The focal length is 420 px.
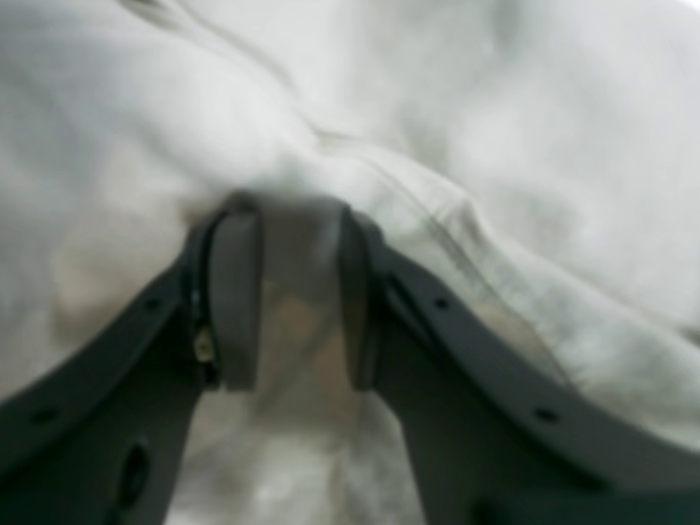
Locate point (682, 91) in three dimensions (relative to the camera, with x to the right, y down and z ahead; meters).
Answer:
(0.103, -0.053, 0.144)

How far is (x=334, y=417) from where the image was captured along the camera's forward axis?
119mm

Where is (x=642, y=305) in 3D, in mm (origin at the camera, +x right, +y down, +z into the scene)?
(91, 14, 144)

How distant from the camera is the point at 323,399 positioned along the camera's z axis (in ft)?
0.388

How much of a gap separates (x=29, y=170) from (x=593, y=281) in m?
0.165

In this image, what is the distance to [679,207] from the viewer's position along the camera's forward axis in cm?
14.4

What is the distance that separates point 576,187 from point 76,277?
0.487 ft

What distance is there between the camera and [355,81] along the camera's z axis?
12.6cm

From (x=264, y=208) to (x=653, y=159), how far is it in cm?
12.1

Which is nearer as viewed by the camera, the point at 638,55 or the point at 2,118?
the point at 2,118

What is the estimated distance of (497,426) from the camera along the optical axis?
0.061 metres

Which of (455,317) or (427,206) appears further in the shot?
(427,206)

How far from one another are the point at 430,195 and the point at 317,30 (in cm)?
6.0

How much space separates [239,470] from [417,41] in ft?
0.453

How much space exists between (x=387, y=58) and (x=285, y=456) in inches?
4.83

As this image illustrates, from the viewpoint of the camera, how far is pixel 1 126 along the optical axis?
0.330 ft

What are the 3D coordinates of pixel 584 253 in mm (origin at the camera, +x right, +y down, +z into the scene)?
(71, -3, 139)

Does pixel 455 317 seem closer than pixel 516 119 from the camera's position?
Yes

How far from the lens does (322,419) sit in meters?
0.119

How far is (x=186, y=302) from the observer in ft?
0.270

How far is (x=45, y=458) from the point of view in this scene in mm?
46
